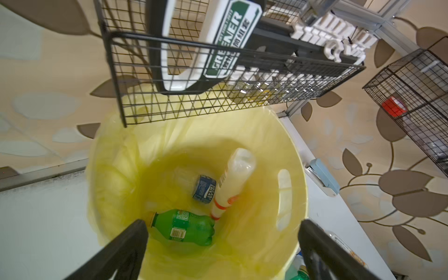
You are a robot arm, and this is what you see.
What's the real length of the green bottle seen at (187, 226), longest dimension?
I make the green bottle seen at (187, 226) about 5 in.
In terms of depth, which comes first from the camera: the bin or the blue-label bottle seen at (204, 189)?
The nearer one is the bin.
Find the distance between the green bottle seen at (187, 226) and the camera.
Looks like 13 in.
